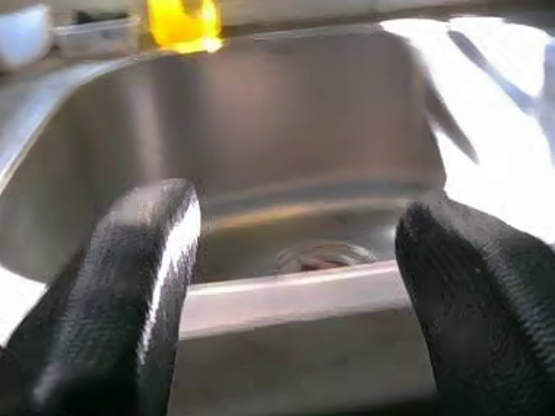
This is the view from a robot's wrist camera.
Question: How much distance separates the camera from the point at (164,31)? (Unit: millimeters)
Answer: 593mm

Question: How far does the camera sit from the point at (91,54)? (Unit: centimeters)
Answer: 57.2cm

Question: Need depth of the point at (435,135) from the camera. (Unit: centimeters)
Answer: 63.9cm

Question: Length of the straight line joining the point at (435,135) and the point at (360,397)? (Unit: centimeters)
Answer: 52.0cm

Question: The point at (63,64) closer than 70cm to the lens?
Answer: Yes

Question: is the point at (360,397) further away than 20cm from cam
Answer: No

